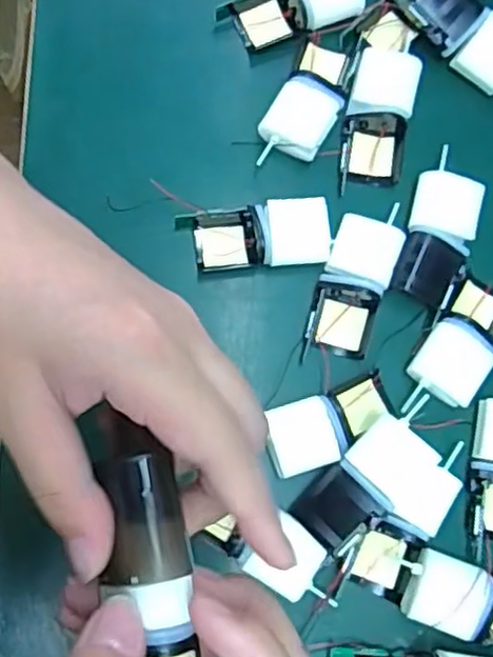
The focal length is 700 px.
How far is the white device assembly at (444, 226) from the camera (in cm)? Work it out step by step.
Opposite edges: (449, 144), (413, 299)
Actual span ≈ 9.2 cm
Apparent span = √((449 - 413)² + (299 - 144)²) = 159 px
Distance = focal length · actual span / apparent span = 700 · 9.2 / 159 = 40.5 cm
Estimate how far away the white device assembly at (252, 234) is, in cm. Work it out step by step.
Opposite edges: (175, 229), (329, 218)
Actual span ≈ 8.9 cm
Apparent span = √((329 - 175)² + (229 - 218)²) = 154 px
Distance = focal length · actual span / apparent span = 700 · 8.9 / 154 = 40.5 cm
